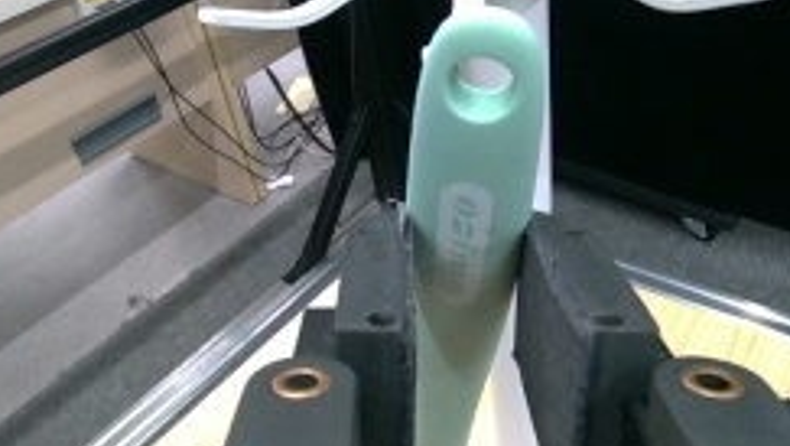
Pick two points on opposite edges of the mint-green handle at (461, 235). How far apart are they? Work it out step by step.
Physical size ≈ 1.6 cm
Endpoints: (415, 229), (518, 243)
Apparent size = √((518 - 415)² + (243 - 229)²) = 104 px
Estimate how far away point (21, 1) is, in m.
1.237
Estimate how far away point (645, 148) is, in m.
1.428
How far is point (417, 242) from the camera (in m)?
0.112
